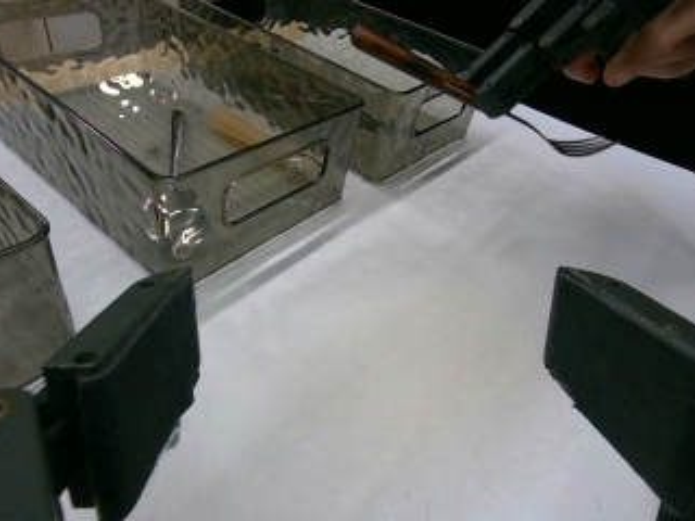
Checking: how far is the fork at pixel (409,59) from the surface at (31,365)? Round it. about 23 centimetres
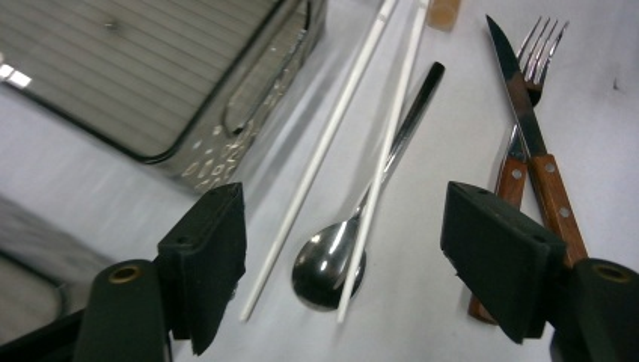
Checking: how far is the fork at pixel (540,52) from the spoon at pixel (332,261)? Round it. about 21 centimetres
